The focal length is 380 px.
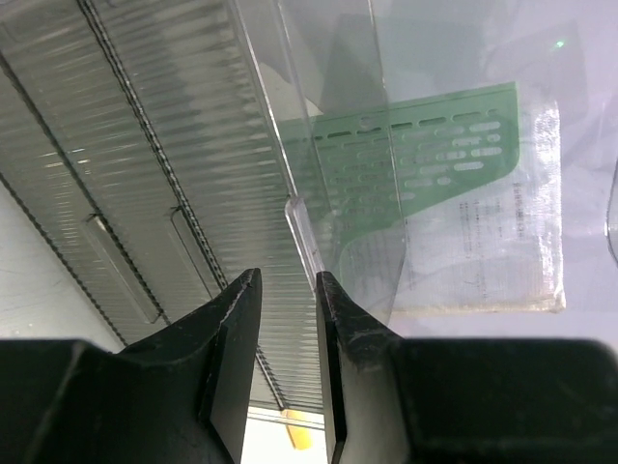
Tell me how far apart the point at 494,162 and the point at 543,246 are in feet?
0.444

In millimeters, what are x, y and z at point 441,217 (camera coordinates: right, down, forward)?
(165, -21, 445)

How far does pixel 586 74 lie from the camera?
37.1 cm

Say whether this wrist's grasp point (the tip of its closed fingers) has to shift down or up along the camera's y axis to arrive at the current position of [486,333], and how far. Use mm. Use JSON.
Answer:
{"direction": "down", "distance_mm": 102}

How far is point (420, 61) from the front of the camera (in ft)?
1.245

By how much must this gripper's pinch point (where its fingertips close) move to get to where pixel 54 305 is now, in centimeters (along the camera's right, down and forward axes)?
(-13.6, 2.3, 6.5)

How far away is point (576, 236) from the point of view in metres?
0.413

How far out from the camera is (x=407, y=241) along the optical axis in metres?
0.458

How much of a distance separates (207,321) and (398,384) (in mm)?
65

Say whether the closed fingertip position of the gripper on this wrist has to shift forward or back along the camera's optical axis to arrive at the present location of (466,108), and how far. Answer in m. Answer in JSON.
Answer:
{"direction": "forward", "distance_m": 0.218}

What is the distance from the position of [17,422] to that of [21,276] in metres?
0.211

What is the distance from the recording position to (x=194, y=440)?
67 mm

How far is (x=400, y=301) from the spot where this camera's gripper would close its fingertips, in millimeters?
358

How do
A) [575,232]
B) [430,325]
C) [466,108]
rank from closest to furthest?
[466,108] → [575,232] → [430,325]

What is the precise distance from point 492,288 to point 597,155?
0.176 metres

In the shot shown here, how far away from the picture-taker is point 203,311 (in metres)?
0.099

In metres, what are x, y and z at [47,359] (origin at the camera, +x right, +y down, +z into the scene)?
(-0.022, 0.011, 0.033)

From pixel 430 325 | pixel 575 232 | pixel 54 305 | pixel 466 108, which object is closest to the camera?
pixel 54 305

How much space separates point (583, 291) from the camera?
0.422m

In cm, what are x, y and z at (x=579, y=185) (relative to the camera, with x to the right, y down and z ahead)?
(29.7, -5.4, 40.1)

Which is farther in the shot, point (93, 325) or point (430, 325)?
point (430, 325)

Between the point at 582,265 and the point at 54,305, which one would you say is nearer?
the point at 54,305

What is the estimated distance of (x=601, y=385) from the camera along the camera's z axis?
0.103ft

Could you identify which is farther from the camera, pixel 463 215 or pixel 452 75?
pixel 463 215

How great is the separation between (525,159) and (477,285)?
0.498ft

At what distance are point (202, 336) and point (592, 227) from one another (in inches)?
18.38

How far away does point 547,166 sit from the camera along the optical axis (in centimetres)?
40.7
